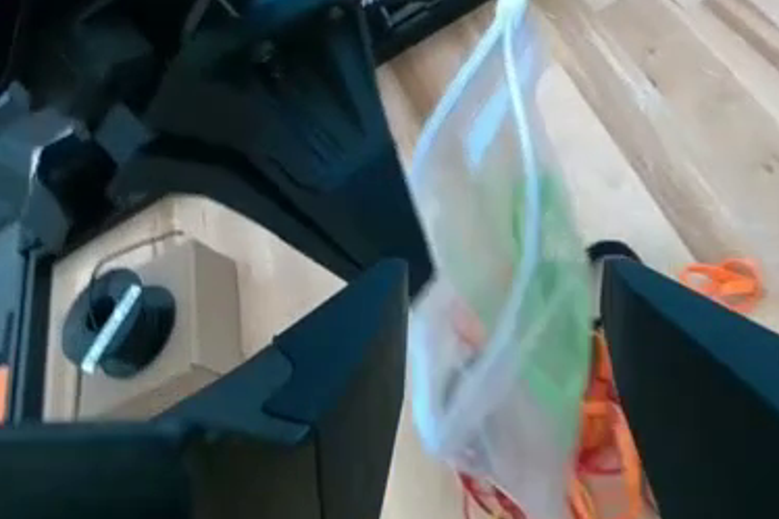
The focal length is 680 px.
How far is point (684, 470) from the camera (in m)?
0.078
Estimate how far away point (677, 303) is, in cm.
8.6
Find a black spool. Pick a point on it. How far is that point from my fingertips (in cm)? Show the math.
Where the fingertips would meet: pixel (512, 294), depth: about 11.0 cm
Black spool: pixel (138, 340), depth: about 44.5 cm
Ahead = object depth - fingertip depth = 44.5 - 11.0 = 33.5 cm
Right of the fingertips: about -21.7 cm
Down from the fingertips: about 9.0 cm
Distance = sqrt(ahead^2 + right^2 + down^2) = sqrt(33.5^2 + (-21.7)^2 + 9.0^2) = 40.9 cm
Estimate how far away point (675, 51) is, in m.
0.467
